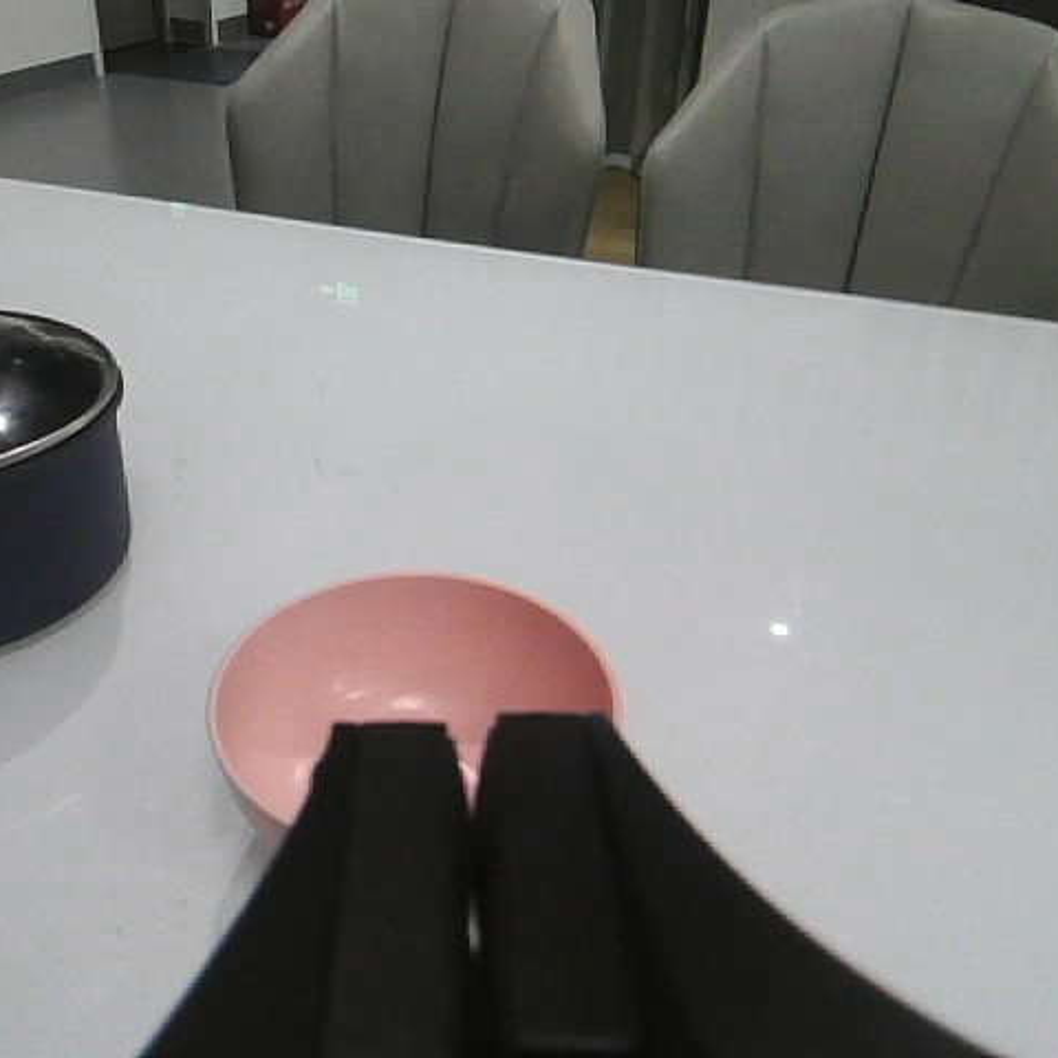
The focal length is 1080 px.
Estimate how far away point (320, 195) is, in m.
1.420
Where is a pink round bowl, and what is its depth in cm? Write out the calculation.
Location: (459, 651)
Edge pixels: (210, 733), (589, 641)
Apparent size = √((589 − 210)² + (733 − 641)²) = 390 px
True size ≈ 13.6 cm
Distance = focal length × true size ÷ apparent size = 1080 × 13.6 ÷ 390 = 37.7 cm
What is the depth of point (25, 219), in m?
0.953
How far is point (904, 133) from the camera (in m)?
1.197
